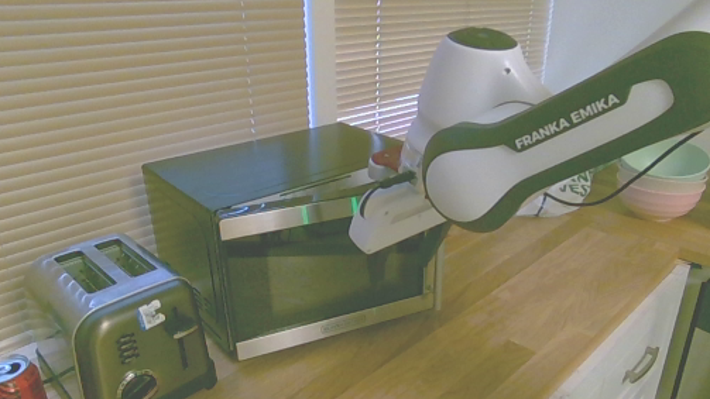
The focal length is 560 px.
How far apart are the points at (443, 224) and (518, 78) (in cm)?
25.4
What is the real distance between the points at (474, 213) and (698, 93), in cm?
18.3
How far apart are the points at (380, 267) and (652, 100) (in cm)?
39.5
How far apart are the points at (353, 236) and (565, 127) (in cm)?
29.7
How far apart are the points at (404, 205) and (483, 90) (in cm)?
15.4
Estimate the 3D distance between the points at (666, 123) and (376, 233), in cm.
32.5
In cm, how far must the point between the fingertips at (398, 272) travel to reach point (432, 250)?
5.6
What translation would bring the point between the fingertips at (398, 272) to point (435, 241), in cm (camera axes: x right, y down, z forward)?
4.8, -4.3, -1.9
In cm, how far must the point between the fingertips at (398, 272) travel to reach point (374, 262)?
7.3
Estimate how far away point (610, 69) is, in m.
0.391
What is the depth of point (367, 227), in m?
0.622
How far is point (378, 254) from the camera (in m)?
0.687
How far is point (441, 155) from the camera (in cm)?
47.8
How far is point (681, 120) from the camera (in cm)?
36.6
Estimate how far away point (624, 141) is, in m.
0.389
